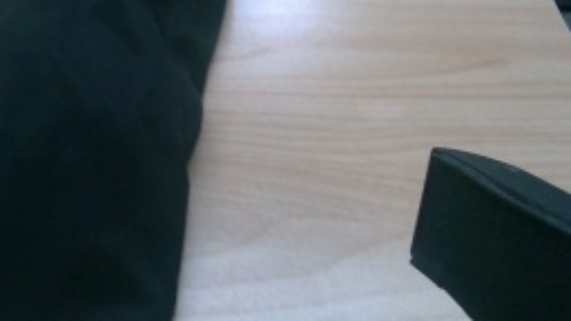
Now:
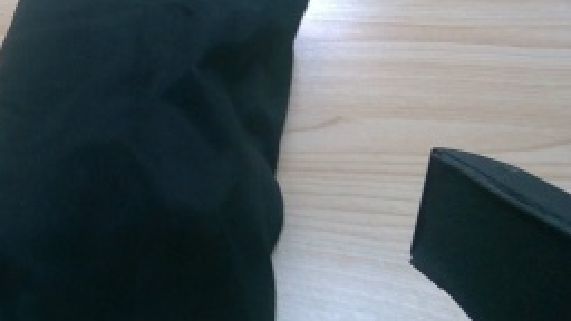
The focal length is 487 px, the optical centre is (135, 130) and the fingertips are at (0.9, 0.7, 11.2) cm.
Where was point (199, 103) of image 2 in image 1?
[122, 17]
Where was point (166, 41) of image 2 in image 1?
out of view
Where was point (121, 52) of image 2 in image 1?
out of view
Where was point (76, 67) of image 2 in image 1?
out of view
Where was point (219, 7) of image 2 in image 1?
out of view
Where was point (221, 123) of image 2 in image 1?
[142, 35]
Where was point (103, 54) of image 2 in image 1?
out of view
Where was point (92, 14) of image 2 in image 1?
out of view
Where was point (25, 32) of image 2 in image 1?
out of view
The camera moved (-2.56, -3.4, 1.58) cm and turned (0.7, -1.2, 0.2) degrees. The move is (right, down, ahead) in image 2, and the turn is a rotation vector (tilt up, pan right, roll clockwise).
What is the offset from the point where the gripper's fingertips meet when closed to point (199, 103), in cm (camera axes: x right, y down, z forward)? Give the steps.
Match in image 1: (122, 17)
Lens distortion: small
Corrected for the turn = (122, 17) rotated by (-0.7, 1.2, -0.2) degrees = (132, 23)
Shift in y = 23 - 103 = -80 px
Pixels from centre = 23 - 130 = -107 px
Depth = (focal length · move down - pixels from centre · move ahead) / shift = (487 · (-3.4) - (-107) · 1.58) / (-80) = (-1655.8 - (-169.06)) / (-80) = -1486.74 / (-80) = 18.6 cm
Right of the camera = (x - centre x) · depth / focal length = (199 - 135) · 18.6 / 487 = 2.4 cm
Down from the camera = (y - centre y) · depth / focal length = (103 - 130) · 18.6 / 487 = -1.0 cm
Offset = (right, down, depth) - fingertips = (2.4, -1.0, 18.6) - (0.9, 0.7, 11.2) = (1.5, -1.7, 7.4) cm
Is that point where the fingertips would close? no
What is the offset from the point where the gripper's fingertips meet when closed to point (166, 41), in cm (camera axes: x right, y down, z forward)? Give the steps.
Match in image 1: out of view, so can't triangulate
Depth by eye ≈ 19.7 cm
Right of the camera = (x - centre x) · depth / focal length = (166 - 135) · 19.7 / 487 = 1.3 cm
Down from the camera = (y - centre y) · depth / focal length = (41 - 130) · 19.7 / 487 = -3.6 cm
Offset = (right, down, depth) - fingertips = (1.3, -3.6, 19.7) - (0.9, 0.7, 11.2) = (0.4, -4.3, 8.5) cm
Is that point where the fingertips would close? no
